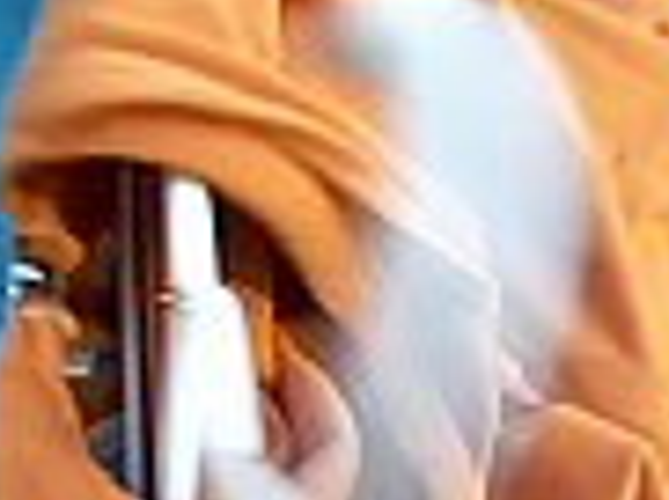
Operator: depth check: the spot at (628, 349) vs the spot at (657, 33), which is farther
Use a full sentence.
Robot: As for the spot at (628, 349) and the spot at (657, 33), the farther away is the spot at (657, 33).
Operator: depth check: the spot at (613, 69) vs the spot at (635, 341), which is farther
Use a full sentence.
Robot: As for the spot at (613, 69) and the spot at (635, 341), the farther away is the spot at (613, 69).
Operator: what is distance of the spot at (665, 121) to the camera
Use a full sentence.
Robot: From the look of it, the spot at (665, 121) is 380 millimeters from the camera.
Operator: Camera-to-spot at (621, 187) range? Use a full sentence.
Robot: Looking through the camera, the spot at (621, 187) is about 356 millimeters away.
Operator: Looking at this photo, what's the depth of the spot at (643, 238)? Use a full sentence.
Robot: From the look of it, the spot at (643, 238) is 363 millimeters from the camera.
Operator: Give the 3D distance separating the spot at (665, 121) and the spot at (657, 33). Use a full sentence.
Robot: A straight line from the spot at (665, 121) to the spot at (657, 33) would be 55 millimeters long.
